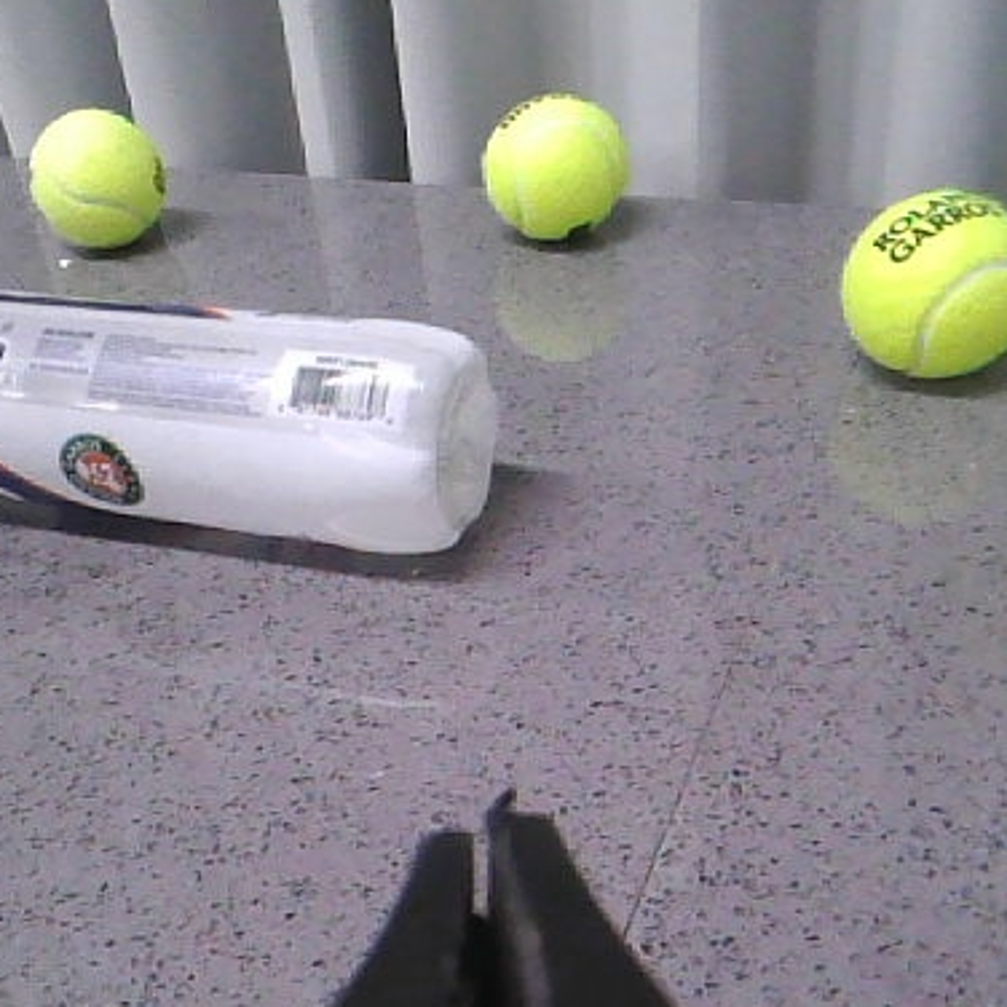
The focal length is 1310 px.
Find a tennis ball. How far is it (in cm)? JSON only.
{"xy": [941, 271], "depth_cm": 43.7}
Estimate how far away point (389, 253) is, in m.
0.636
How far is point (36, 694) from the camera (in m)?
0.379
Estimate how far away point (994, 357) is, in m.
0.483
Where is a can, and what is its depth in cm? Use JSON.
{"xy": [322, 429], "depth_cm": 39.4}
